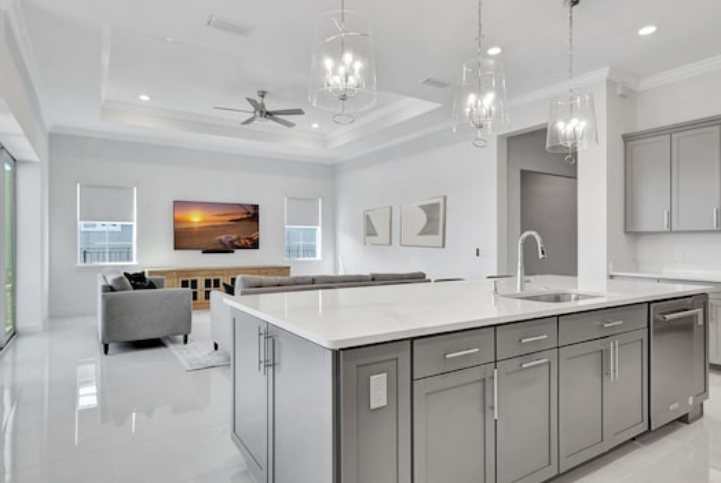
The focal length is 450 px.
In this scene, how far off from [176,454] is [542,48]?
14.4 feet

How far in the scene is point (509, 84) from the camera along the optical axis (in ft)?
16.7

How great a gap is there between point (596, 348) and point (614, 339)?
172 mm

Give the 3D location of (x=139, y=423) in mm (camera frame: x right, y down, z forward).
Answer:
(-1464, 1202, 3009)

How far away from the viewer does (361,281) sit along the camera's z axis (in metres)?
4.36

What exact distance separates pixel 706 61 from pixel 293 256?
7.12m

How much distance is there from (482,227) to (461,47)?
2.67 metres

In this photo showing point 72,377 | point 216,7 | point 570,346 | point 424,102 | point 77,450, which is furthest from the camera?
point 424,102

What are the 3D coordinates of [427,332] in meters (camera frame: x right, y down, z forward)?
(0.25, 0.34, 1.71)

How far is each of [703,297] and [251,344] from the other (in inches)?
118

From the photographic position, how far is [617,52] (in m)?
4.22

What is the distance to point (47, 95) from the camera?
5.20 meters

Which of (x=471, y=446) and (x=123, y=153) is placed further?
(x=123, y=153)

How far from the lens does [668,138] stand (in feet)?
14.8

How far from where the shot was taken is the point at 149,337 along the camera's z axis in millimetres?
5015

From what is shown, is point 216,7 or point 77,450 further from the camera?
point 216,7

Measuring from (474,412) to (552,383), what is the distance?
521 mm

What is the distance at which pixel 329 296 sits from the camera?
2619 millimetres

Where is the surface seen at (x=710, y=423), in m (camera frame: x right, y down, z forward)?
(2.32, 1.20, 2.99)

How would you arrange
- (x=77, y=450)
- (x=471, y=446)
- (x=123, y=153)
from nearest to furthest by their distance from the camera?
(x=471, y=446), (x=77, y=450), (x=123, y=153)

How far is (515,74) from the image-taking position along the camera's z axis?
4.80 m

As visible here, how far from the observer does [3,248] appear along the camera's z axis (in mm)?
4974

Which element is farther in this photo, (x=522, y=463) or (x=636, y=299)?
(x=636, y=299)
